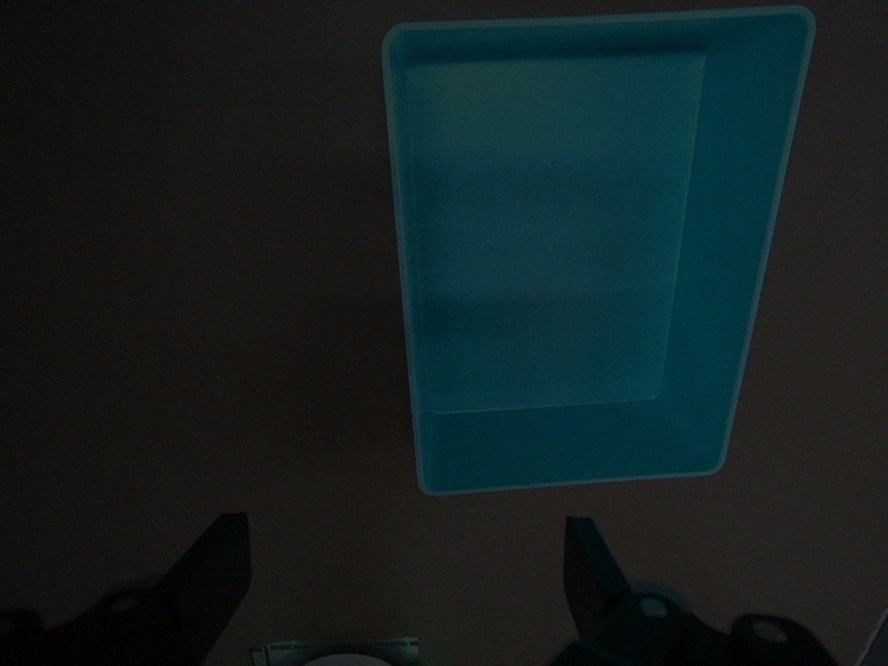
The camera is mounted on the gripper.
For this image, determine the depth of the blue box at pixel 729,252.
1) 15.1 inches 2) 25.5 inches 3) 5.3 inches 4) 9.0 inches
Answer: 1) 15.1 inches
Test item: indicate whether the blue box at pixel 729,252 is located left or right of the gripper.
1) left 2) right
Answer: 2) right
